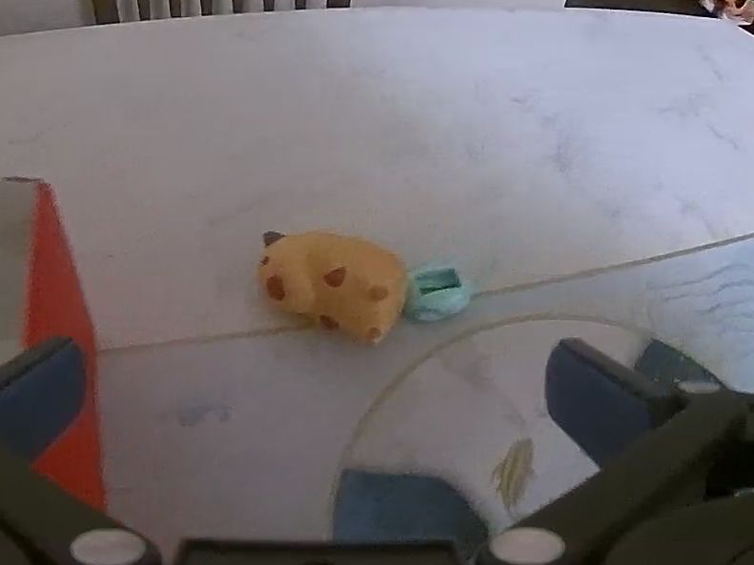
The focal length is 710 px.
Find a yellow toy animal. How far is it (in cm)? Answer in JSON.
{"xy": [343, 283], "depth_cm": 33.2}
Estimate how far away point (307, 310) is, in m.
0.345
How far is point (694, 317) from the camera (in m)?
0.375
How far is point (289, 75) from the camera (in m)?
0.516
